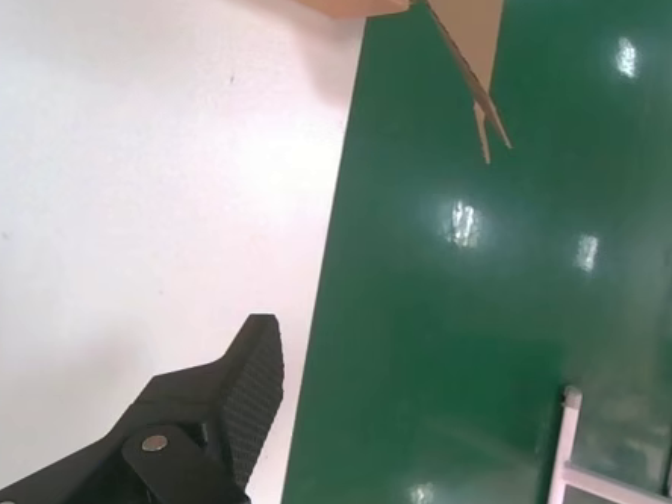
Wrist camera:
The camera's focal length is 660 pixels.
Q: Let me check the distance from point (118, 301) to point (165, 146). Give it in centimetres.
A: 6.0 cm.
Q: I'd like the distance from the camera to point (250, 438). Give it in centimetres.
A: 12.5 cm.
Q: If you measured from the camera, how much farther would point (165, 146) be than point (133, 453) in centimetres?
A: 16.0 cm.
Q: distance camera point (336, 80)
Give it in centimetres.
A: 29.9 cm.
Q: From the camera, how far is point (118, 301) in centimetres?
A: 25.7 cm.
